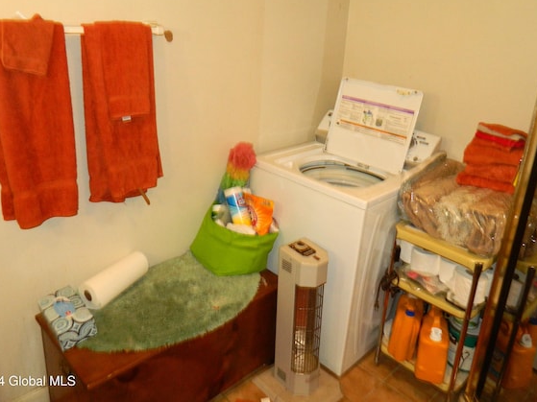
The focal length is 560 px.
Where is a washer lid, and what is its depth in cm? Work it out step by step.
Pixel: (373, 124)
Edge pixels: (339, 155), (413, 89)
Size in the image = √((413 - 339)² + (155 - 89)²) = 99 px
True size ≈ 43.5 cm
Depth = focal length × true size / size in the image = 560 × 43.5 / 99 = 246.1 cm
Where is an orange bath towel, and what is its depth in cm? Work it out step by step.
Pixel: (31, 118)
Edge pixels: (19, 20), (42, 222)
Size in the image = √((42 - 19)² + (222 - 20)²) = 203 px
True size ≈ 63.1 cm
Depth = focal length × true size / size in the image = 560 × 63.1 / 203 = 174.1 cm
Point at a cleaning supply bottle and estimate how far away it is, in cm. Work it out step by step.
Pixel: (432, 347)
Edge pixels: (429, 382), (436, 307)
Size in the image = √((436 - 429)² + (382 - 307)²) = 75 px
True size ≈ 28.5 cm
Depth = focal length × true size / size in the image = 560 × 28.5 / 75 = 212.8 cm
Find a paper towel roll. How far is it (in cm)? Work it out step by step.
Pixel: (112, 280)
Edge pixels: (83, 300), (146, 258)
Size in the image = √((146 - 83)² + (300 - 258)²) = 76 px
True size ≈ 27.8 cm
Depth = focal length × true size / size in the image = 560 × 27.8 / 76 = 204.8 cm
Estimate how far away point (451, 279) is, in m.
2.053
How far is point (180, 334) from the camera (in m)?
1.986
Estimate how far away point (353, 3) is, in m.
2.691
